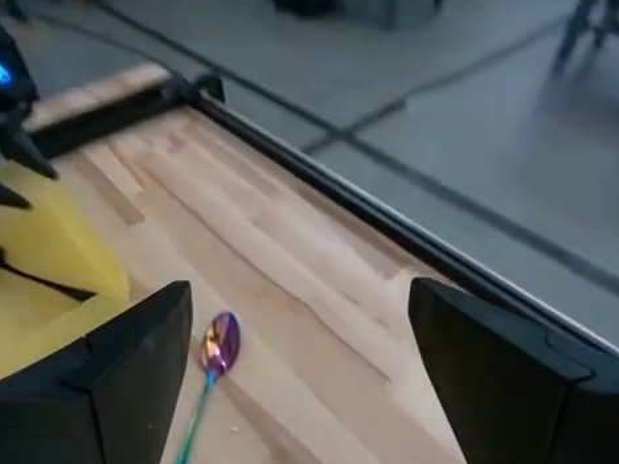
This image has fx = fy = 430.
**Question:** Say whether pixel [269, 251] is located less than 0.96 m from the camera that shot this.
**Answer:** yes

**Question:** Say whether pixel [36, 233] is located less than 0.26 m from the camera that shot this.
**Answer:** no

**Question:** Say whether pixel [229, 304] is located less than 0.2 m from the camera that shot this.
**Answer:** no

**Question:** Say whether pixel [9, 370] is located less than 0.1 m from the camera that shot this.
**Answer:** no

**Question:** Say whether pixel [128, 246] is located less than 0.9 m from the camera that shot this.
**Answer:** yes

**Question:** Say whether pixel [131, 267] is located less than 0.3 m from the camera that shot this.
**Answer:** no

